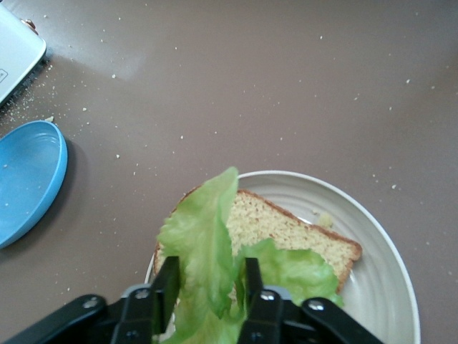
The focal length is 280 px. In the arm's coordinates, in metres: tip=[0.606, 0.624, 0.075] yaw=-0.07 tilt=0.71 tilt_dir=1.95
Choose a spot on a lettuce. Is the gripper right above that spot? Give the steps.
Lettuce: pixel (203, 237)
Spot straight below the gripper: (212, 274)
Gap right in the image ≈ 0.006 m (measured in the arm's xy plane; from this camera angle, the point appears left of the landing spot)
Gap up in the image ≈ 0.014 m
Image right, in the arm's axes = (cos(yaw), sin(yaw)) = (cos(-0.07), sin(-0.07)) = (0.998, -0.070)
Image up, in the arm's axes = (-sin(yaw), cos(yaw)) = (0.070, 0.998)
Move = gap right × image right + gap up × image up = 0.006 × (0.998, -0.070) + 0.014 × (0.070, 0.998) = (0.007, 0.014) m
Target = tip + move = (0.606, 0.624) + (0.007, 0.014) = (0.613, 0.638) m
Length of the move = √(0.007² + 0.014²) = 0.016 m
Lined up (within 0.02 m)? 0.016 < 0.02, so yes
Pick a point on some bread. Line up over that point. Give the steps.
Bread: pixel (293, 237)
Spot straight below the gripper: (212, 274)
Gap right in the image ≈ 0.044 m
Gap up in the image ≈ 0.030 m
Image right, in the arm's axes = (cos(yaw), sin(yaw)) = (cos(-0.07), sin(-0.07)) = (0.998, -0.070)
Image up, in the arm's axes = (-sin(yaw), cos(yaw)) = (0.070, 0.998)
Move = gap right × image right + gap up × image up = 0.044 × (0.998, -0.070) + 0.030 × (0.070, 0.998) = (0.046, 0.027) m
Target = tip + move = (0.606, 0.624) + (0.046, 0.027) = (0.652, 0.651) m
Length of the move = √(0.046² + 0.027²) = 0.053 m
Lined up before the move (within 0.02 m)? 0.053 ≥ 0.02, so no
